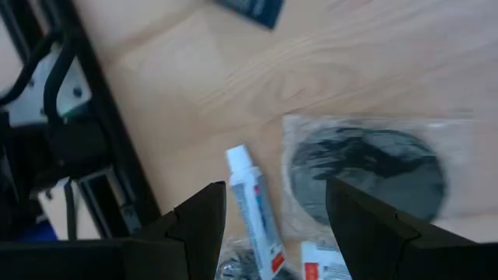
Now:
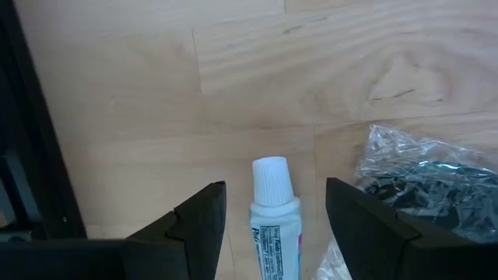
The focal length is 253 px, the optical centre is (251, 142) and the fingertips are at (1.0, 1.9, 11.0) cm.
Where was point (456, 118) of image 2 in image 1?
[333, 99]
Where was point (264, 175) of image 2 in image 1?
[232, 157]
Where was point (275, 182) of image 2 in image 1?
[238, 158]
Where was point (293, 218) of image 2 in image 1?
[250, 176]
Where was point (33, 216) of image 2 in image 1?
[132, 197]
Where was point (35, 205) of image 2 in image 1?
[132, 191]
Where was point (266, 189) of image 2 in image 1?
[234, 163]
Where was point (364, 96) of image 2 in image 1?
[277, 99]
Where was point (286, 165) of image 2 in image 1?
[244, 148]
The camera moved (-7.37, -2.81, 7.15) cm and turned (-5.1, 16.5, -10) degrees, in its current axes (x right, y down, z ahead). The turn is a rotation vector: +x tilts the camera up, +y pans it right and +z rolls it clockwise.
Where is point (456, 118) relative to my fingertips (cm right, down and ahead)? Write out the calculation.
Match in image 1: (333, 99)
Lens distortion: small
With the camera's turn undone = (333, 99) rotated by (5.1, -16.5, 10) degrees = (266, 87)
Parallax in x = 266 - 456 = -190 px
Pixels from centre = 266 - 251 = 15 px
Depth = (focal length · move right - pixels from centre · move ahead) / parallax = (253 · (-7.37) - 15 · 7.15) / (-190) = (-1864.61 - 107.25) / (-190) = -1971.86 / (-190) = 10.4 cm
Right of the camera ≈ 8.6 cm
Down from the camera ≈ -1.0 cm
From the fingertips = (right, down, depth) - fingertips = (8.6, -1.0, 10.4) - (1.0, 1.9, 11.0) = (7.6, -2.9, -0.6) cm
Between the fingers? no
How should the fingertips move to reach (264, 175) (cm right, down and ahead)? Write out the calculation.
Match in image 1: (232, 157)
Lens distortion: small
With the camera's turn undone = (232, 157) rotated by (5.1, -16.5, 10) degrees = (155, 124)
Parallax in x = 155 - 264 = -109 px
Pixels from centre = 155 - 251 = -96 px
Depth = (focal length · move right - pixels from centre · move ahead) / parallax = (253 · (-7.37) - (-96) · 7.15) / (-109) = (-1864.61 - (-686.4)) / (-109) = -1178.21 / (-109) = 10.8 cm
Right of the camera = (x - centre x) · depth / focal length = (264 - 251) · 10.8 / 253 = 0.6 cm
Down from the camera = (y - centre y) · depth / focal length = (175 - 142) · 10.8 / 253 = 1.4 cm
From the fingertips = (right, down, depth) - fingertips = (0.6, 1.4, 10.8) - (1.0, 1.9, 11.0) = (-0.4, -0.5, -0.2) cm
Between the fingers? yes
